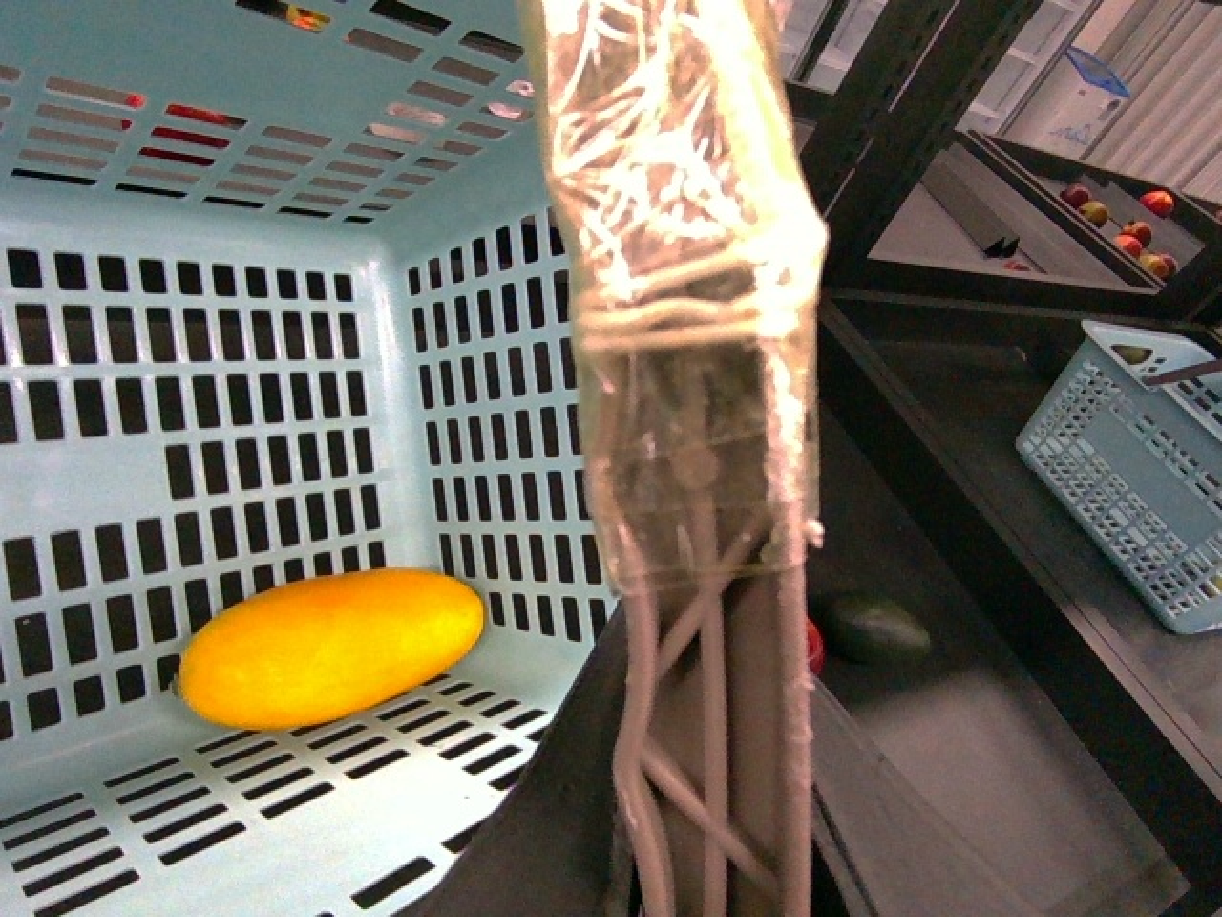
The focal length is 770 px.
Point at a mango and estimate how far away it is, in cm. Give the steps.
Position in the image: (327, 646)
Edges: (176, 689), (484, 605)
Span in pixels = √((484 − 176)² + (689 − 605)²) = 319 px
True span ≈ 12.0 cm
Distance from the camera = focal length × true span ÷ span in pixels = 770 × 12.0 ÷ 319 = 29.0 cm
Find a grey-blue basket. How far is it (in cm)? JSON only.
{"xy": [1144, 478], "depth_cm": 96.7}
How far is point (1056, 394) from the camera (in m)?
1.11
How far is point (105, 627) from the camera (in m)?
0.28
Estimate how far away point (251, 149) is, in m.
0.30
